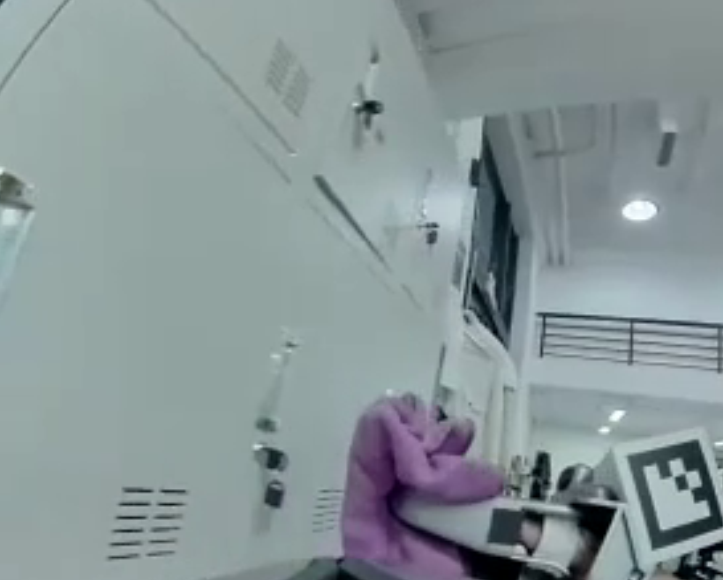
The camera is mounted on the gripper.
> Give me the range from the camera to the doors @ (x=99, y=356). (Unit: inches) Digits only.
9.3
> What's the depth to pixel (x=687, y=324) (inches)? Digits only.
221.1
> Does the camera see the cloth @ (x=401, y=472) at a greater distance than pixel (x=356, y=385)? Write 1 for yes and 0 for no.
0
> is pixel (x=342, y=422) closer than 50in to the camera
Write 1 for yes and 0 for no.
1
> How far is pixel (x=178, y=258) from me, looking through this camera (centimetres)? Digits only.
30.1
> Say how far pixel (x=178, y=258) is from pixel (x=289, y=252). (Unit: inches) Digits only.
5.7
